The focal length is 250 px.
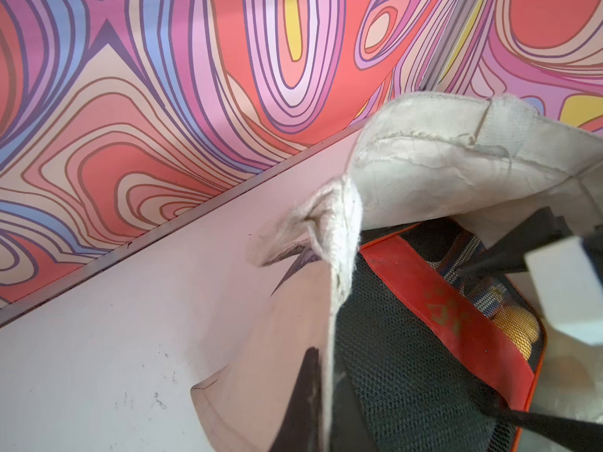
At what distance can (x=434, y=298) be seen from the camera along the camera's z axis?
0.227m

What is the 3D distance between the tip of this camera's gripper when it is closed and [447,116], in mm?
178

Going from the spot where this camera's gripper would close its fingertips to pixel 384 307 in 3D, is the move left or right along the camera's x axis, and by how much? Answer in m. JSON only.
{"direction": "right", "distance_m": 0.063}

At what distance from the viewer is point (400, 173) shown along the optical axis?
0.678 ft

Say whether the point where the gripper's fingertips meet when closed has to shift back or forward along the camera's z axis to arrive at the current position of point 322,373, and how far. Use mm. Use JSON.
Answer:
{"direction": "back", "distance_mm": 17}

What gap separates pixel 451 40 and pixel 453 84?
10.3 cm

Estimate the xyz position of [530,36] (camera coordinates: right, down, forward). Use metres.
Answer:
(0.487, -0.378, 0.495)

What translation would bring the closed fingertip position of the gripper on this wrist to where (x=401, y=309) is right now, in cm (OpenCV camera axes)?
(7.9, 1.8, 11.7)

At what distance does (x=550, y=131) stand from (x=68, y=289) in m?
0.616

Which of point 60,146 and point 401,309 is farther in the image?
point 60,146

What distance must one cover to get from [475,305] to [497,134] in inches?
5.80

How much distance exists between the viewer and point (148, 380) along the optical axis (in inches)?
13.88

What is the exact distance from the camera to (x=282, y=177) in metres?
0.526

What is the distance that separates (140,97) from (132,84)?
17 millimetres

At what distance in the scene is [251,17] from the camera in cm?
34.4

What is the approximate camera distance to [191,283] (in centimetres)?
41.6

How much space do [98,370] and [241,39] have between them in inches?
18.05

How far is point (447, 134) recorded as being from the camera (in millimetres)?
185

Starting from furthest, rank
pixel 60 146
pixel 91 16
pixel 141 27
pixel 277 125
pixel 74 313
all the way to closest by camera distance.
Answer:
1. pixel 277 125
2. pixel 74 313
3. pixel 60 146
4. pixel 141 27
5. pixel 91 16

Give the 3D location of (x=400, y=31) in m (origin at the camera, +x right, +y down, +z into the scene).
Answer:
(0.215, -0.393, 0.523)

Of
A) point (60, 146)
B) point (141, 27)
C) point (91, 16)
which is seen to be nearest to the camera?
point (91, 16)

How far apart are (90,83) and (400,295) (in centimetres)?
38.5

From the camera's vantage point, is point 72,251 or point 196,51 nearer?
point 196,51

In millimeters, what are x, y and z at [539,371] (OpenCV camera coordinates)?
(211, 121, 210)

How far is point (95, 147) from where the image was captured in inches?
13.26

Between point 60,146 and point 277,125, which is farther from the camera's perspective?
point 277,125

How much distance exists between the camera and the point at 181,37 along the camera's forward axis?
31.4cm
